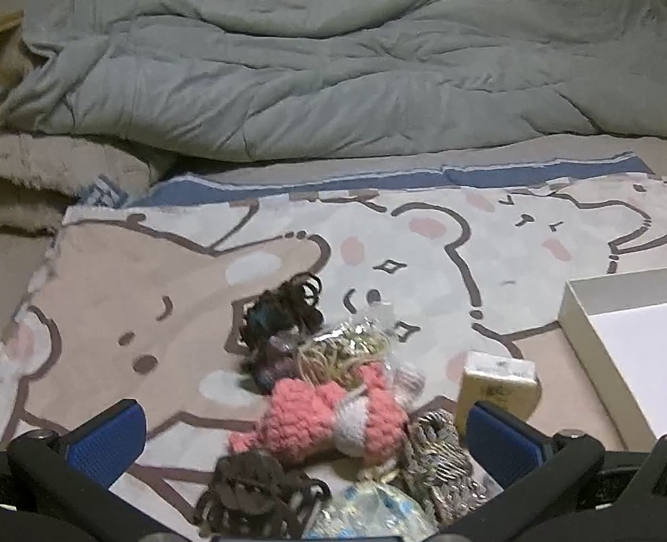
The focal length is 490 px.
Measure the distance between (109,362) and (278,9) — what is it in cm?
92.8

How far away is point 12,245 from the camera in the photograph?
2.049 feet

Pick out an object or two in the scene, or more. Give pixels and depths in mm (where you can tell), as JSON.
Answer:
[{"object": "folded beige fleece", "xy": [0, 180], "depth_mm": 630}, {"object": "bear-print blanket", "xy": [150, 298], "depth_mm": 520}, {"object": "pink crocheted toy", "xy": [326, 419], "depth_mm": 339}, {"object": "brown scrunchie", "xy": [255, 494], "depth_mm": 294}, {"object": "crumpled grey duvet", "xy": [371, 70], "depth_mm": 889}, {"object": "yellow box", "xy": [499, 389]}]

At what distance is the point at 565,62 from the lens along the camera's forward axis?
89.1cm

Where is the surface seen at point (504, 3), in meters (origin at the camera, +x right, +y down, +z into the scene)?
(0.433, -0.667, 1.033)

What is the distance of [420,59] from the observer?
97.0cm

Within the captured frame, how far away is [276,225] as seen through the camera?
2.008ft

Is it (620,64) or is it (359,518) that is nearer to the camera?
(359,518)

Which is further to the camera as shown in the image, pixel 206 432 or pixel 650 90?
pixel 650 90

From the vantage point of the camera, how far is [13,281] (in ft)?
1.84

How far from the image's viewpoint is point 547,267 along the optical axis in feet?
1.78

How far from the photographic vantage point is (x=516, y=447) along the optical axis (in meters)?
0.11

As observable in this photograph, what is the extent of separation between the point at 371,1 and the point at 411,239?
75.9 centimetres

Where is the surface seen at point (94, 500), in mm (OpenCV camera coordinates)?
(-39, 37, 67)

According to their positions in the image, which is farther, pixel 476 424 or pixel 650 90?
pixel 650 90

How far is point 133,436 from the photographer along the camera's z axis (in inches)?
4.84

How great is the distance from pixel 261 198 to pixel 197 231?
0.10 m

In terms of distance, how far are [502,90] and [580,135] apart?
0.656 feet
